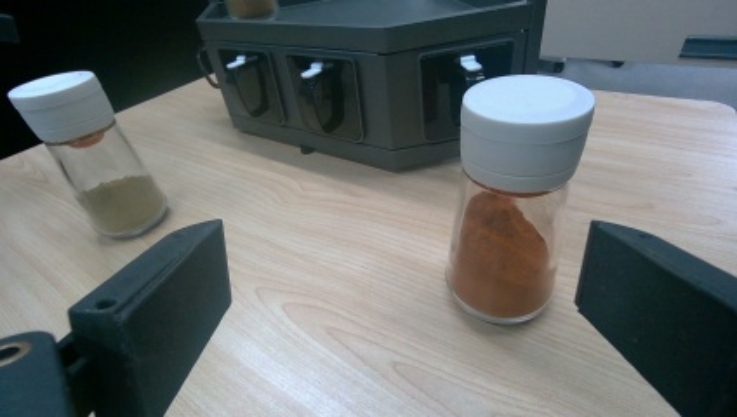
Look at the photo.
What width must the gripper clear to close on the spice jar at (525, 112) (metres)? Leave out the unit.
0.049
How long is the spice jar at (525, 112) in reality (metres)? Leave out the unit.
0.135
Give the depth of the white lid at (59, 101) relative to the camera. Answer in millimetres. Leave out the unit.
260
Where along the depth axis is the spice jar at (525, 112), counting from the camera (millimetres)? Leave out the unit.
156
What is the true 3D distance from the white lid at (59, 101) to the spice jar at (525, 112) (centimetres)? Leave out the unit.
29.9
